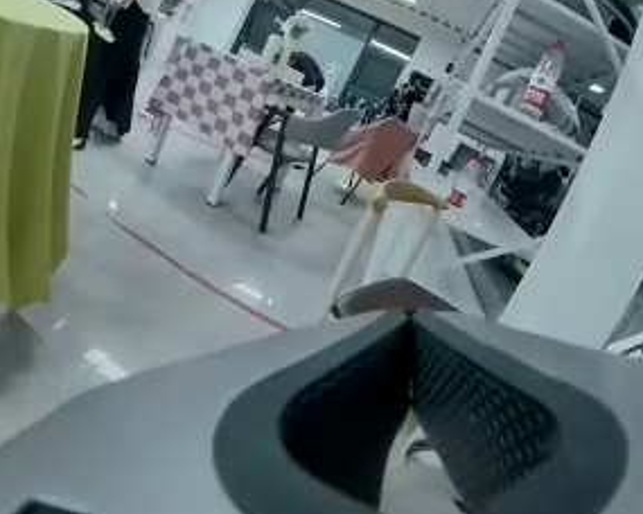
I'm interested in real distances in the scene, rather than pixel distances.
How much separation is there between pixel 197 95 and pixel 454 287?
168.0cm

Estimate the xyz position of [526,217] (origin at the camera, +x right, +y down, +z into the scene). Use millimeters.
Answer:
(2555, -377, 3808)

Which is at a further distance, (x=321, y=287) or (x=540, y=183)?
(x=540, y=183)

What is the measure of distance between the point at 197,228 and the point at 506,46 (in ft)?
5.717

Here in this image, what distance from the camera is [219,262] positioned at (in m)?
1.441

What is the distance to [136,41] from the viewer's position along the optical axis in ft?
5.164

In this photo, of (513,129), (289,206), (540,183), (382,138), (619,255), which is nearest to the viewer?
(619,255)

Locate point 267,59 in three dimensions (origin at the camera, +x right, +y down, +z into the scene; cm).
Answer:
(-30.9, -95.3, 152.1)

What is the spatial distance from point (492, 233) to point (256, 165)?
81.52 inches

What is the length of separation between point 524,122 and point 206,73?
1.548 m

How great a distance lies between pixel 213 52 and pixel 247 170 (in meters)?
1.053

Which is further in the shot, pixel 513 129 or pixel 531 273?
pixel 513 129

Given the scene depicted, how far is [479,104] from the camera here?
982 millimetres

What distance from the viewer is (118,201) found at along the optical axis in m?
1.442

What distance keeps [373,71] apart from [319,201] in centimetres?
264.4

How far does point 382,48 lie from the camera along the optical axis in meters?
3.964

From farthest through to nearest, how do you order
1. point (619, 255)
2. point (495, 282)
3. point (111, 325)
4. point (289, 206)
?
point (289, 206) > point (495, 282) > point (111, 325) > point (619, 255)

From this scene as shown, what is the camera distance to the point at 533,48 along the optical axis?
3.784 feet

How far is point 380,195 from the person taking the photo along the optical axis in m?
0.642

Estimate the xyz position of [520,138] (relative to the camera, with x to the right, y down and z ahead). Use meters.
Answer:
(0.877, -0.490, 1.276)

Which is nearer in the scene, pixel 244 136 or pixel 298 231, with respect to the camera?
pixel 244 136

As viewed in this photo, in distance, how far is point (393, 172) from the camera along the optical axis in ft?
9.075

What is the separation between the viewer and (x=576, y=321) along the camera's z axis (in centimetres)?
86.1
